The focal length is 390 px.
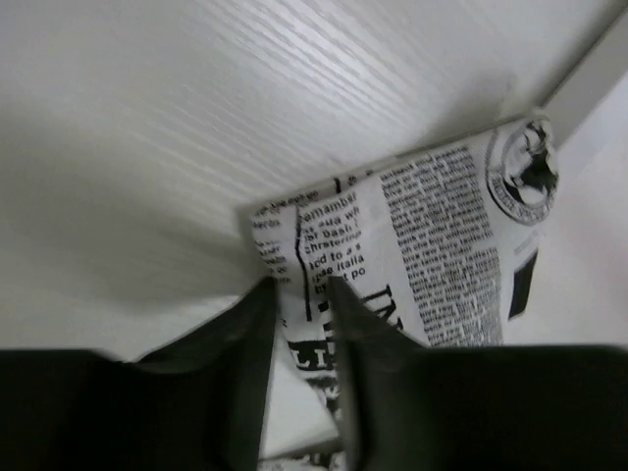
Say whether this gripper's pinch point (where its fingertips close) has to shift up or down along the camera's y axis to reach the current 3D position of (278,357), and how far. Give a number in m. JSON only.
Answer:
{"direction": "down", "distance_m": 0.034}

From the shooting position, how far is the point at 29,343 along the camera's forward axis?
0.382 feet

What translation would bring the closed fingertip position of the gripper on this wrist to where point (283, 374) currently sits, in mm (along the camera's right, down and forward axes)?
(-9, 44, 23)

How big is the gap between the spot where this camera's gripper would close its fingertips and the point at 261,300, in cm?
3.8

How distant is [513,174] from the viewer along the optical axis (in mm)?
143

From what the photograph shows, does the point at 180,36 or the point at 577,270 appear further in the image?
the point at 577,270

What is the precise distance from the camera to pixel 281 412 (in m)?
0.185

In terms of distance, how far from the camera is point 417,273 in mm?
146

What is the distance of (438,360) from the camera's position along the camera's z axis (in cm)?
3.3

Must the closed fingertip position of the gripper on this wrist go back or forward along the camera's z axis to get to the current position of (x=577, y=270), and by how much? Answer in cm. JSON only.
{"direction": "forward", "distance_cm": 9.7}

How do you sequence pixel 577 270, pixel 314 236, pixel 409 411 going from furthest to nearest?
pixel 577 270 > pixel 314 236 > pixel 409 411

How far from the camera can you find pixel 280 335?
0.159m

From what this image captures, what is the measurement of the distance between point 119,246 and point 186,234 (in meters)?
0.020

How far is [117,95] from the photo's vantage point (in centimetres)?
9.7

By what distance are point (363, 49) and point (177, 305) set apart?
0.342ft

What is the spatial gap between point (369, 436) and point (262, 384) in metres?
0.057

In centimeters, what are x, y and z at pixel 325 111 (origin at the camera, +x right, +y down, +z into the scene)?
(0.3, -4.2, 12.3)

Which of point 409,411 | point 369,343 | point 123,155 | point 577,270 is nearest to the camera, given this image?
point 409,411

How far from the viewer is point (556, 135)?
15.8 cm

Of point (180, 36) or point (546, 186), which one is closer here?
point (180, 36)

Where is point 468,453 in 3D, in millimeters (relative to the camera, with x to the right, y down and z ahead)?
(11, 16, 29)

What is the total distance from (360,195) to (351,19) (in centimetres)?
5.5

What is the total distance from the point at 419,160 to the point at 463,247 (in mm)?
38

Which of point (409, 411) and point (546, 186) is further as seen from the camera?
point (546, 186)

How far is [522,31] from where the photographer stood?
141 mm

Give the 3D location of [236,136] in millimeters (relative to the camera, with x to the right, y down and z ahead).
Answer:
(-24, -31, 115)
